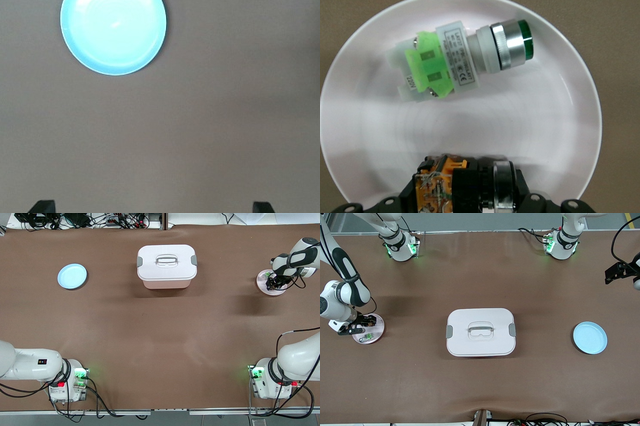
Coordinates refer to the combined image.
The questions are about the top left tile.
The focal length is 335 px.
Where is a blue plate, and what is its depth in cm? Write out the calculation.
Location: (112, 20)
Opposite edges: (60, 20), (167, 20)
Size in pixels = 167 - 60 = 107 px
Physical size ≈ 18.6 cm
Depth = focal length · physical size / size in pixels = 335 · 18.6 / 107 = 58.2 cm
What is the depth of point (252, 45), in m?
0.587
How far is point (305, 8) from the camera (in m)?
0.566
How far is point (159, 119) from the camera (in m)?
0.629
